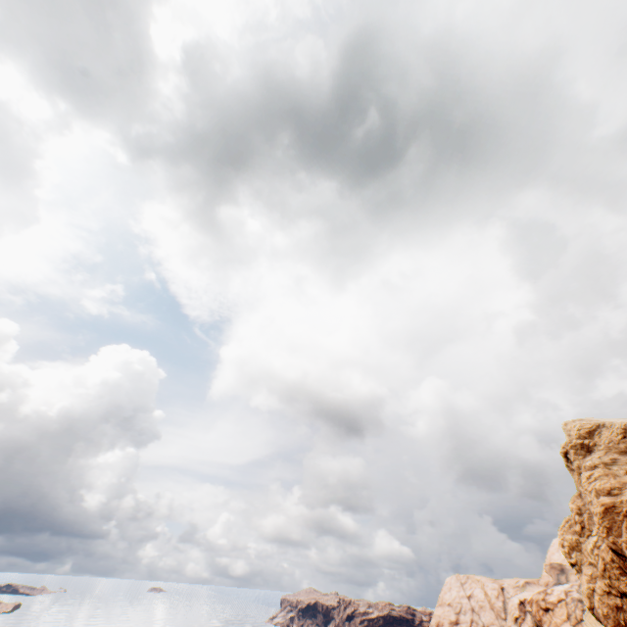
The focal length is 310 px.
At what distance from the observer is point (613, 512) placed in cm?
2500

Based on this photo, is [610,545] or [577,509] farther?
[577,509]

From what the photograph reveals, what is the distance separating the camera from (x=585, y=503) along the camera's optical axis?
3089 cm

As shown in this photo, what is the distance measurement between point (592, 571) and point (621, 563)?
3916 millimetres

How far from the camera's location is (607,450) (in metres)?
34.5

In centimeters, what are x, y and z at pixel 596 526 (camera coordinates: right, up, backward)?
(2322, -1750, -2575)

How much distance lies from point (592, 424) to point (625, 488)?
11.0 metres

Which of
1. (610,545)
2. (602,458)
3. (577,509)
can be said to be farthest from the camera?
(602,458)

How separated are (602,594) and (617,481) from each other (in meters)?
9.51

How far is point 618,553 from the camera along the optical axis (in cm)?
2417

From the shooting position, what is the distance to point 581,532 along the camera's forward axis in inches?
1159

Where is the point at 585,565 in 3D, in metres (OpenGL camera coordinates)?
(24.25, -22.51, -27.97)

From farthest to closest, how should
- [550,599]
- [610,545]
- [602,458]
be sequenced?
[550,599], [602,458], [610,545]

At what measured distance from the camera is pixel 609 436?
115ft

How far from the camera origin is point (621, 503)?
984 inches

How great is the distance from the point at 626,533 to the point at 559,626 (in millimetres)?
85592

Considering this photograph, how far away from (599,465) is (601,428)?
4762 mm

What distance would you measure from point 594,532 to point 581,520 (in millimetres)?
1678

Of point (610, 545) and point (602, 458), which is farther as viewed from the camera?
point (602, 458)

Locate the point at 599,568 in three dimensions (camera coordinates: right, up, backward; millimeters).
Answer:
(23385, -20899, -25672)

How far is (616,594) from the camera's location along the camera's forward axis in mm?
24188

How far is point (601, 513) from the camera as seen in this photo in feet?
83.7
